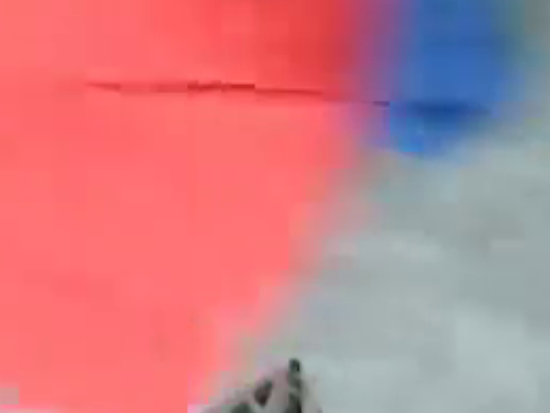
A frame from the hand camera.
**Question:** The blue shirt at pixel <441, 24> is less than 3 inches from camera, true? Reply YES or NO.
**Answer:** NO

**Question:** Which has the larger distance to the camera, the surface at <199, 60> or the surface at <475, 188>?
**Answer:** the surface at <475, 188>

**Question:** Estimate, in the real 3D scene, the distance from the blue shirt at pixel <441, 24> to the surface at <184, 388>.
**Answer:** 3.9 inches

